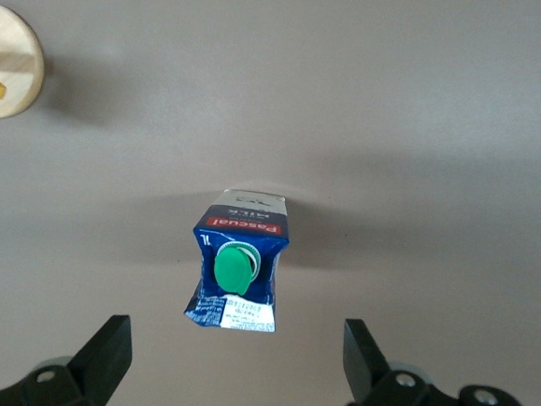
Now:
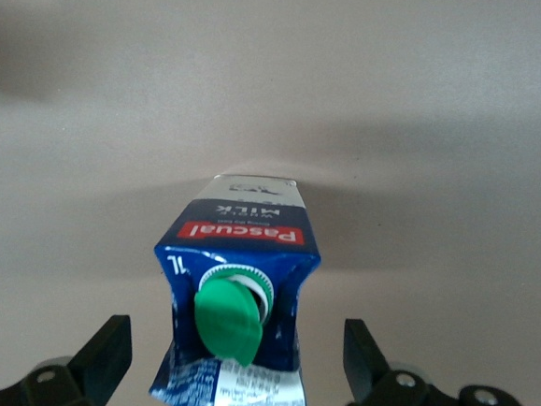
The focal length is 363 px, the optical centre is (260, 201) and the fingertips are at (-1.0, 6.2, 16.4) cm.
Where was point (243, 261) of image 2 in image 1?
[244, 240]
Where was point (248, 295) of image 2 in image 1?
[246, 258]
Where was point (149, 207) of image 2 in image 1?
[173, 209]
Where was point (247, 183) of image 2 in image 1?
[248, 197]
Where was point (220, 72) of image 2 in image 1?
[235, 114]
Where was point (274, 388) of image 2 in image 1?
[256, 314]
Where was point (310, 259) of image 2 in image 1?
[283, 242]
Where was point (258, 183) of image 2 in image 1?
[256, 197]
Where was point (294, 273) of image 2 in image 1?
[273, 249]
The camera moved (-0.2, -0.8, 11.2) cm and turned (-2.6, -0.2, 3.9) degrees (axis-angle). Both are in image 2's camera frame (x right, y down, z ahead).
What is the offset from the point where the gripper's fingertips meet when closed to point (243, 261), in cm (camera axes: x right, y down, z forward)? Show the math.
In image 1: (244, 240)
Lens distortion: small
Without the rotation = (244, 240) rotated by (2.6, 0.2, -3.9) degrees = (247, 224)
Shift in y = 224 - 261 = -37 px
Pixels from centre = 224 - 201 = 23 px
Depth = (focal length × move down - pixels from centre × move ahead) / shift = (363 × (-0.8) - 23 × 11.2) / (-37) = (-290.4 - 257.6) / (-37) = -548 / (-37) = 14.8 cm
Right of the camera = (x - centre x) × depth / focal length = (243 - 260) × 14.8 / 363 = -0.7 cm
Down from the camera = (y - centre y) × depth / focal length = (261 - 201) × 14.8 / 363 = 2.4 cm
From the fingertips = (right, down, depth) - fingertips = (-0.7, 2.4, 14.8) - (-1.0, 6.2, 16.4) = (0.3, -3.8, -1.6) cm
Would closing now pinch that exact spot? no
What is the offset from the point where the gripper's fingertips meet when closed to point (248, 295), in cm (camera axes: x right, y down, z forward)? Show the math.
In image 1: (246, 258)
Lens distortion: small
Without the rotation = (246, 258) rotated by (2.6, 0.2, -3.9) degrees = (251, 242)
Shift in y = 242 - 295 = -53 px
Pixels from centre = 242 - 201 = 41 px
Depth = (focal length × move down - pixels from centre × move ahead) / shift = (363 × (-0.8) - 41 × 11.2) / (-53) = (-290.4 - 459.2) / (-53) = -749.6 / (-53) = 14.1 cm
Right of the camera = (x - centre x) × depth / focal length = (248 - 260) × 14.1 / 363 = -0.5 cm
Down from the camera = (y - centre y) × depth / focal length = (295 - 201) × 14.1 / 363 = 3.7 cm
From the fingertips = (right, down, depth) - fingertips = (-0.5, 3.7, 14.1) - (-1.0, 6.2, 16.4) = (0.5, -2.5, -2.3) cm
Would closing now pinch that exact spot? no
